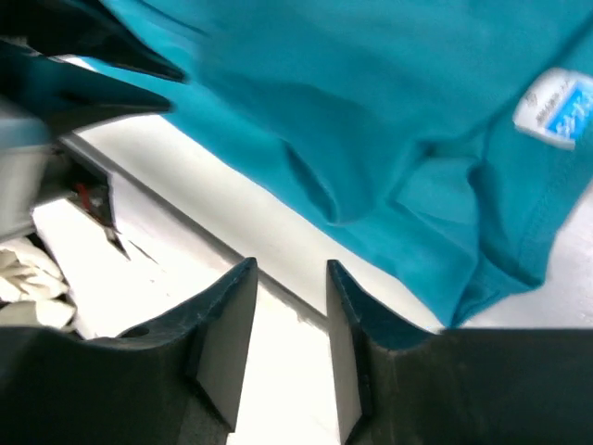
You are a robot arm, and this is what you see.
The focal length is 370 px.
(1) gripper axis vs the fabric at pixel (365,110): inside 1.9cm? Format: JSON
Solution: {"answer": false}
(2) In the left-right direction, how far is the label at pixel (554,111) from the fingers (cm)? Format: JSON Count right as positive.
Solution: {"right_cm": 11.4}
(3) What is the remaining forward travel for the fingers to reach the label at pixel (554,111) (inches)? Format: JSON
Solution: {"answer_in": 2.2}
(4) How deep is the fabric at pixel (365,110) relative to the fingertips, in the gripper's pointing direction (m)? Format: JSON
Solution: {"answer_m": 0.104}
